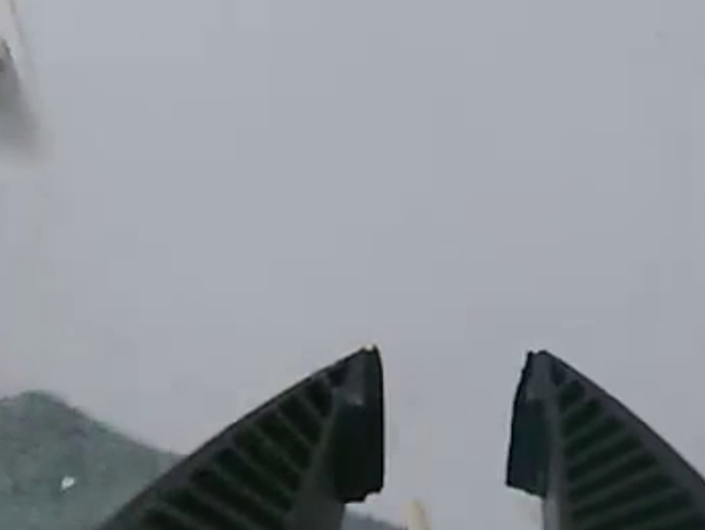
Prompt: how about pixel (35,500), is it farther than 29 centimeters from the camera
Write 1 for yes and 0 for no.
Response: 1

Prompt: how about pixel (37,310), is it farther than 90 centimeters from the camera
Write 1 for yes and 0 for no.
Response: 0

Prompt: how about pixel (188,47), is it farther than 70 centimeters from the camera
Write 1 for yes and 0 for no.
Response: 0

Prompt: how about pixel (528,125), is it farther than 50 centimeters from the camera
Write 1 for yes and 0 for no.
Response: 0

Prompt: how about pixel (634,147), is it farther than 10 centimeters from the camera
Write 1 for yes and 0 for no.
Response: 1

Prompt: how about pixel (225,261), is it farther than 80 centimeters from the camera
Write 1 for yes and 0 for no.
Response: 0

